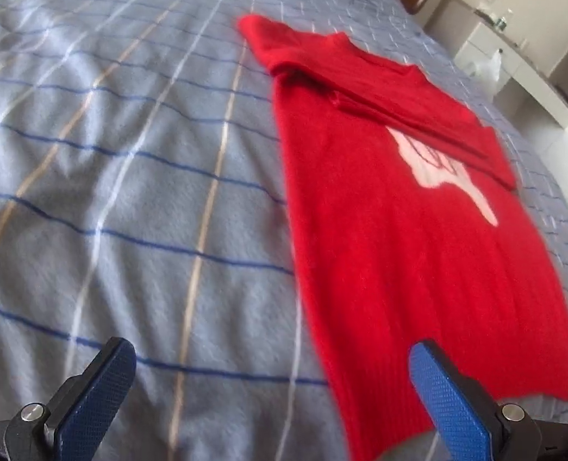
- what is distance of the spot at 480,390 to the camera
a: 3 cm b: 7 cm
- b
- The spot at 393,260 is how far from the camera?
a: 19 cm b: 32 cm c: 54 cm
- a
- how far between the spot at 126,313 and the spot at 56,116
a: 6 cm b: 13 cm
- b
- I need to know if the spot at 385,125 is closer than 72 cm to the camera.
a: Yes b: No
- a
